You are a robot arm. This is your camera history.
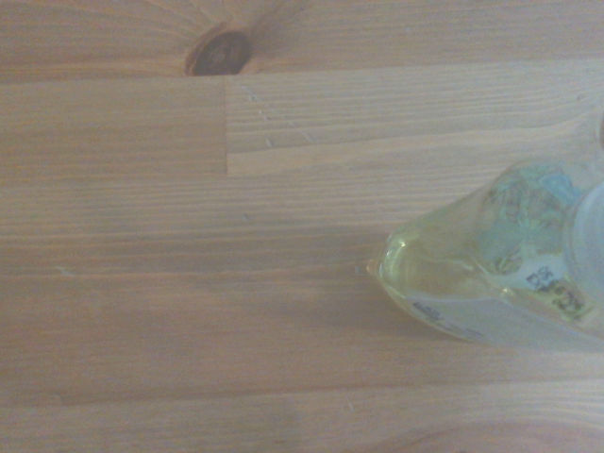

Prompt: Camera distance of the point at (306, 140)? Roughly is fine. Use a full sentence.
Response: Relative to the camera, the point at (306, 140) sits at a depth of 25 centimetres.

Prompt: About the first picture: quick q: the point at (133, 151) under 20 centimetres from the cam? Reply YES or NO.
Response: NO

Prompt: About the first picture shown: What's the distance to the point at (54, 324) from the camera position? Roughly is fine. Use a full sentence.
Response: Judging by eye, the point at (54, 324) is 24 centimetres from the camera.

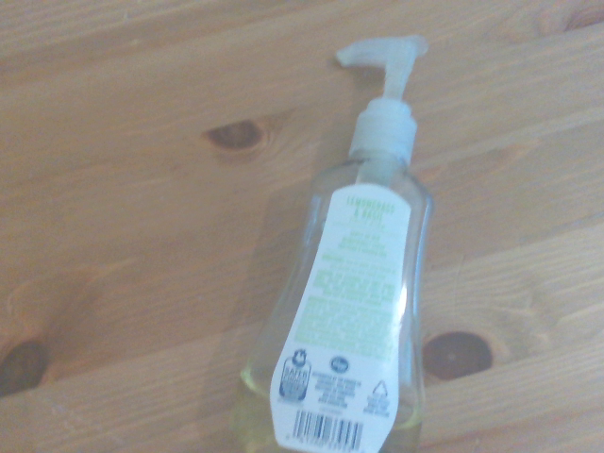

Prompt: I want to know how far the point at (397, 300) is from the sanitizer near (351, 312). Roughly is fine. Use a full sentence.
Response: The distance separating the point at (397, 300) and the sanitizer near (351, 312) is roughly 2 centimetres.

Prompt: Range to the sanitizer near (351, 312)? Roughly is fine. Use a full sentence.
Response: The distance from the camera to the sanitizer near (351, 312) comes out to 23 centimetres.

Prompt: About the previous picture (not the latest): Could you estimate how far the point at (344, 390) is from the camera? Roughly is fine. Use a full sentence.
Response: The point at (344, 390) appears at a camera distance of 24 centimetres.

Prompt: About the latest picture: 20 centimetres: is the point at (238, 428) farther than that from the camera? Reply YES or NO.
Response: YES

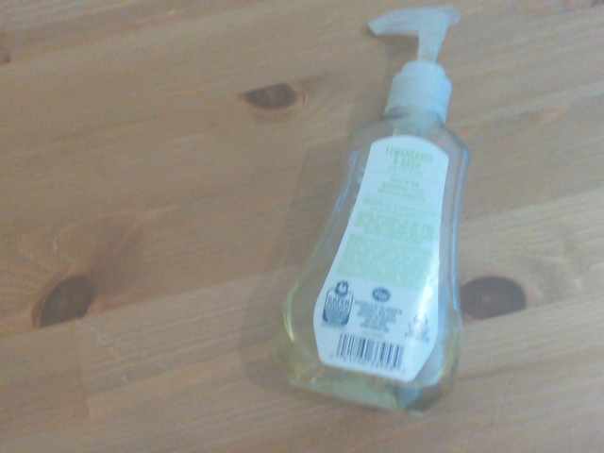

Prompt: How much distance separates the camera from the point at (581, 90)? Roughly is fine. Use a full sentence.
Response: The scene depth at the point at (581, 90) is 29 centimetres.

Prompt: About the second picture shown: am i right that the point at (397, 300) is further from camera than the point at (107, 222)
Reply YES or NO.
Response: NO

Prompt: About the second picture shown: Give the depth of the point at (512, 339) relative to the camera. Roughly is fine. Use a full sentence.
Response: The picture puts the point at (512, 339) at a depth of 26 centimetres.

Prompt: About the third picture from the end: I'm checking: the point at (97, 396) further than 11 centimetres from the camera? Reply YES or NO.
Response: YES

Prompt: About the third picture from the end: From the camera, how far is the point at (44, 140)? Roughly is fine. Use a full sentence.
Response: The distance between the lens and the point at (44, 140) is 25 centimetres.

